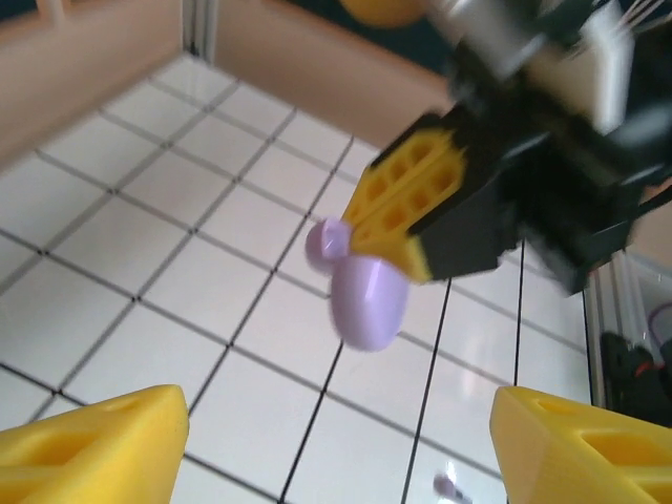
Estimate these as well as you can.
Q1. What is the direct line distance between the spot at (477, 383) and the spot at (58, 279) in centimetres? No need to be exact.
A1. 44 cm

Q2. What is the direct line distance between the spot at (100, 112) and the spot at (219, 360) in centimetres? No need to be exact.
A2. 37 cm

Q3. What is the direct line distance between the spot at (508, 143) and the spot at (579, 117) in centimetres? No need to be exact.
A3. 3 cm

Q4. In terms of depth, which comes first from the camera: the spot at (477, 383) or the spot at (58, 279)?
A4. the spot at (58, 279)

